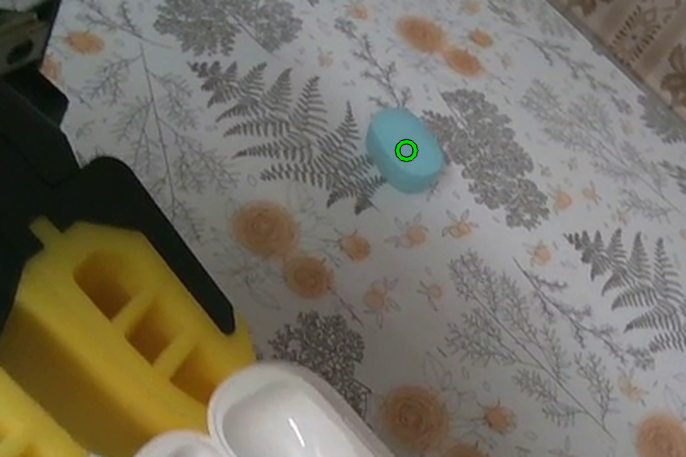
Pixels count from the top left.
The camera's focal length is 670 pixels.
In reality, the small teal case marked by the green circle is 1.7 inches wide.
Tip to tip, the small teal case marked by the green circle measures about 2.4 inches.
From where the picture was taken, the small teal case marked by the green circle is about 17.5 inches away.
